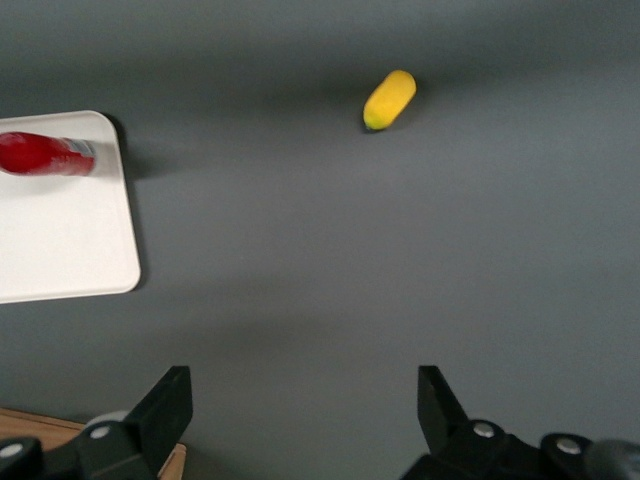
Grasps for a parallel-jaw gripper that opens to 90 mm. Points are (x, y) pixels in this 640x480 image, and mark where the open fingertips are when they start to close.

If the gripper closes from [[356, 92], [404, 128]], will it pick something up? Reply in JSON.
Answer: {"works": true}

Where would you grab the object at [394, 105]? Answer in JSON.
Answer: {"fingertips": [[369, 87], [405, 117]]}

